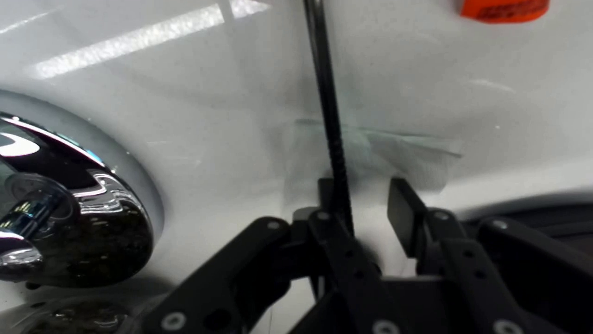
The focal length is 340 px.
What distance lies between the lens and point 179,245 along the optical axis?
211 mm

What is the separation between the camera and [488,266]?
0.298ft

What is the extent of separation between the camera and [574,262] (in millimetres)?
98

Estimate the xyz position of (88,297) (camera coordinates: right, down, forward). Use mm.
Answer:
(-132, 80, 213)

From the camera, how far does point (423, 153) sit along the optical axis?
16.2cm

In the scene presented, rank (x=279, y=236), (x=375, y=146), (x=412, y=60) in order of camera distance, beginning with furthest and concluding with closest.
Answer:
1. (x=375, y=146)
2. (x=412, y=60)
3. (x=279, y=236)

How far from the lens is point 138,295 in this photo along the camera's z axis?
22.1 cm

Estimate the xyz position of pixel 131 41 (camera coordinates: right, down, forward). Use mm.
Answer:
(-66, -50, 134)

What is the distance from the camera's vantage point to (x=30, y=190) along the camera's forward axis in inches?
6.62

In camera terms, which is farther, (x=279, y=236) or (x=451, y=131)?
(x=451, y=131)

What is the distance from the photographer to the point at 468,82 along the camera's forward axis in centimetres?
14.1

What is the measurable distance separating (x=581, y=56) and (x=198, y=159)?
0.169 m

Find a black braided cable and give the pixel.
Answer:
[333,125]

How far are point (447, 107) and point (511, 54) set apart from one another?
0.030m

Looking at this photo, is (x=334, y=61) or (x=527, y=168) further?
(x=527, y=168)

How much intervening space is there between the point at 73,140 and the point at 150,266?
10.8cm

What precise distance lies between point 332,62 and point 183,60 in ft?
0.198

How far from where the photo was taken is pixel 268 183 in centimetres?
17.8
